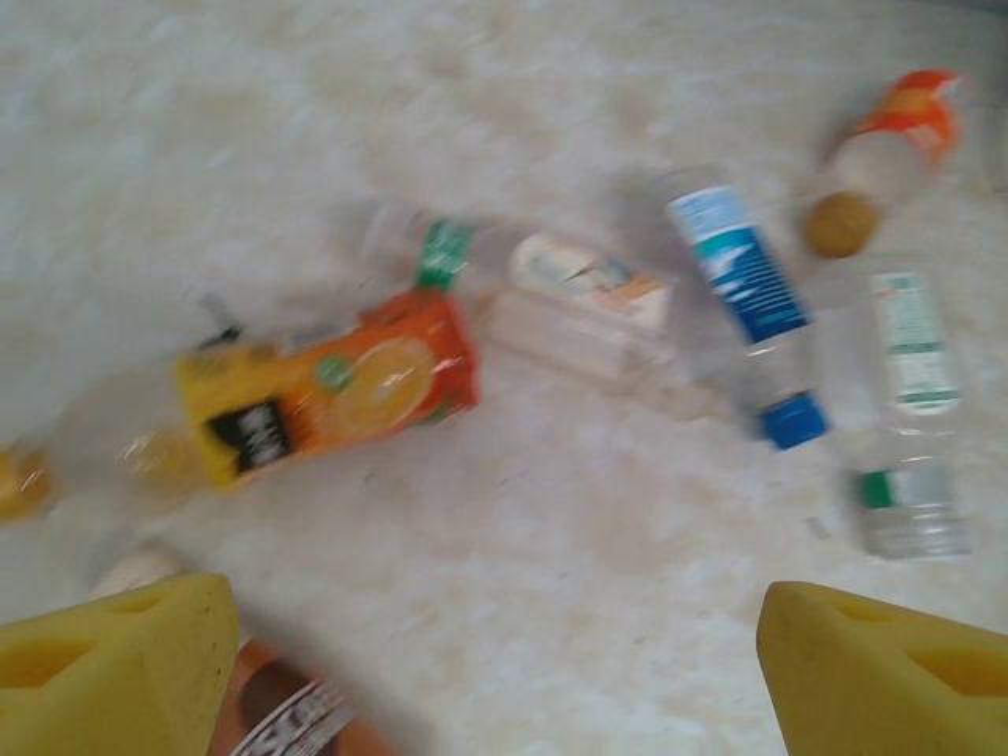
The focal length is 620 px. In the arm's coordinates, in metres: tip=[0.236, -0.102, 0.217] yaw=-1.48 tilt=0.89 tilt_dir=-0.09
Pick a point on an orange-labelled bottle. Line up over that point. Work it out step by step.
Orange-labelled bottle: pixel (339, 386)
Going straight down, the gripper lands at: (396, 641)
Offset right in the image ≈ -0.033 m
Offset up in the image ≈ 0.096 m
Image right, in the arm's axes = (cos(yaw), sin(yaw)) = (cos(-1.48), sin(-1.48)) = (0.091, -0.996)
Image up, in the arm's axes = (-sin(yaw), cos(yaw)) = (0.996, 0.091)
Move = offset right × image right + offset up × image up = -0.033 × (0.091, -0.996) + 0.096 × (0.996, 0.091) = (0.093, 0.042) m
Target = tip + move = (0.236, -0.102) + (0.093, 0.042) = (0.329, -0.060) m
Distance to move = √(0.093² + 0.042²) = 0.102 m
Lined up before the move (within 0.02 m)? 0.102 ≥ 0.02, so no
